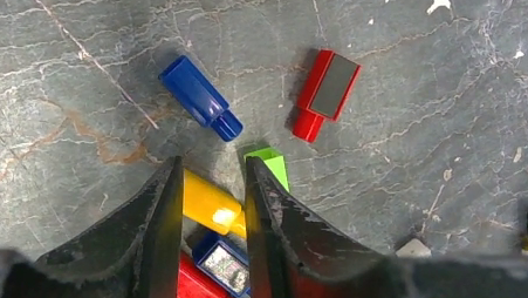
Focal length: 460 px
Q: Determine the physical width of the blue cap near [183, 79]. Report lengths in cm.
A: 1.1cm
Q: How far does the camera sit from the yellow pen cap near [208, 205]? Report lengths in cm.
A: 16.1cm
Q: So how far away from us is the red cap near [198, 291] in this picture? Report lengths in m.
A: 0.165m
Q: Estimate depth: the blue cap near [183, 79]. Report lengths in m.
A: 0.151m
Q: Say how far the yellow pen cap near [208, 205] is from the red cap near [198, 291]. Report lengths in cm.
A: 3.3cm
